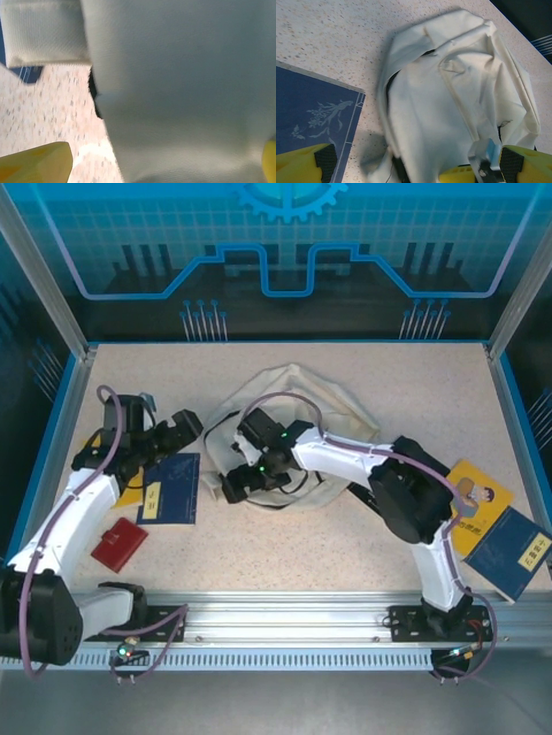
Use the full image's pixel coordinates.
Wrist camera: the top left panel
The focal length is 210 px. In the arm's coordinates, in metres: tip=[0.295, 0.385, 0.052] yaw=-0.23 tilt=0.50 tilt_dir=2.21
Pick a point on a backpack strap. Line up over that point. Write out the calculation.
Backpack strap: pixel (43, 11)
Where the gripper would land: (166, 151)
Offset right in the image ≈ -0.047 m
Offset up in the image ≈ 0.062 m
Image right, in the arm's axes = (cos(yaw), sin(yaw)) = (cos(-0.23), sin(-0.23)) = (0.974, -0.228)
Image up, in the arm's axes = (-sin(yaw), cos(yaw)) = (0.228, 0.974)
Move = offset right · image right + offset up · image up = -0.047 · (0.974, -0.228) + 0.062 · (0.228, 0.974) = (-0.032, 0.071) m
New position = tip + move = (0.295, 0.385) + (-0.032, 0.071) = (0.263, 0.456) m
Distance to move = √((-0.032)² + 0.071²) = 0.078 m
Already lined up (within 0.02 m)? 0.078 ≥ 0.02, so no
